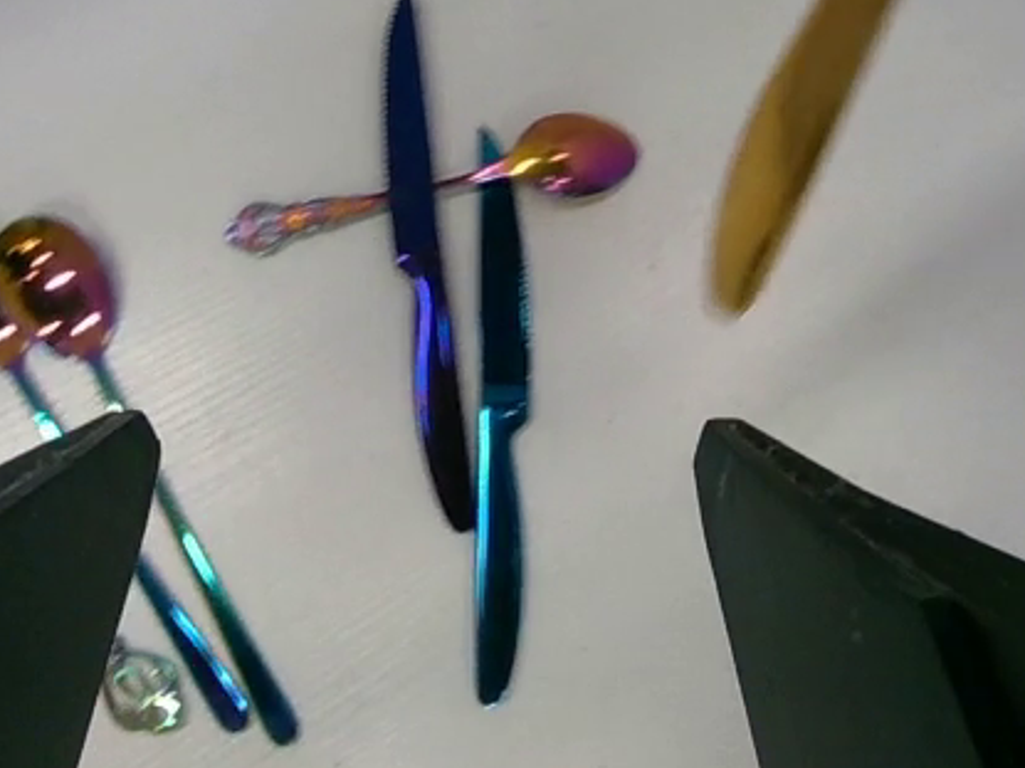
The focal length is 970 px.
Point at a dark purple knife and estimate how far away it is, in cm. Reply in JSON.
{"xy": [411, 176], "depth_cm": 37.2}
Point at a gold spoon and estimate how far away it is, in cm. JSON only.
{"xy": [576, 156], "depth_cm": 37.2}
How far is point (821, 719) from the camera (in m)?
0.100
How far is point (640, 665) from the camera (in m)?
0.346
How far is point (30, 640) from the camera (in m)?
0.109
